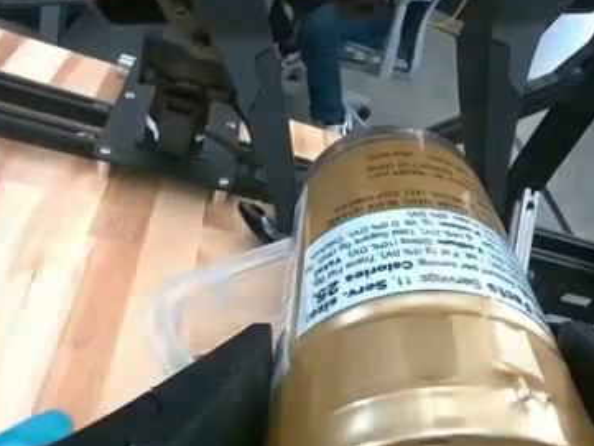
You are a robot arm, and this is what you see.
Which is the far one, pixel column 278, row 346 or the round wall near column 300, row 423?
Pixel column 278, row 346

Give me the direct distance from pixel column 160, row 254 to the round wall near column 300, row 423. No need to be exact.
41 cm

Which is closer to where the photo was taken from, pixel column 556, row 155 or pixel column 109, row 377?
Pixel column 109, row 377

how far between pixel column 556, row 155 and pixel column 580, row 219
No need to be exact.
230 cm

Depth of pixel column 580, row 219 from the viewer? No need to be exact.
251 cm

